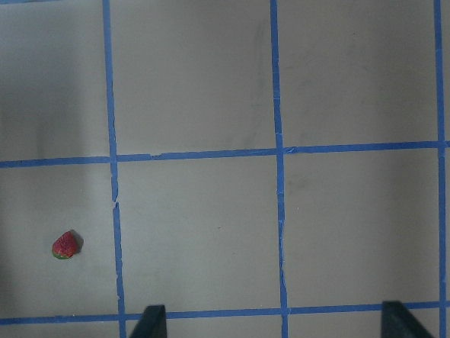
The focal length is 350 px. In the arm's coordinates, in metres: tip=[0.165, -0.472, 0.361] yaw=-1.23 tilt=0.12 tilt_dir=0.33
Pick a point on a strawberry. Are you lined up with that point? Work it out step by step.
Strawberry: pixel (65, 247)
Where the gripper would land: (255, 227)
Offset right in the picture ≈ -0.271 m
Offset up in the picture ≈ -0.020 m
Picture right, in the arm's axes = (cos(yaw), sin(yaw)) = (cos(-1.23), sin(-1.23)) = (0.334, -0.942)
Picture up, in the arm's axes = (-sin(yaw), cos(yaw)) = (0.942, 0.334)
Move = offset right × picture right + offset up × picture up = -0.271 × (0.334, -0.942) + (-0.020) × (0.942, 0.334) = (-0.109, 0.249) m
Goal = tip + move = (0.165, -0.472) + (-0.109, 0.249) = (0.056, -0.223) m
Length of the move = √((-0.109)² + 0.249²) = 0.272 m
Lined up (within 0.02 m)? 0.272 ≥ 0.02, so no
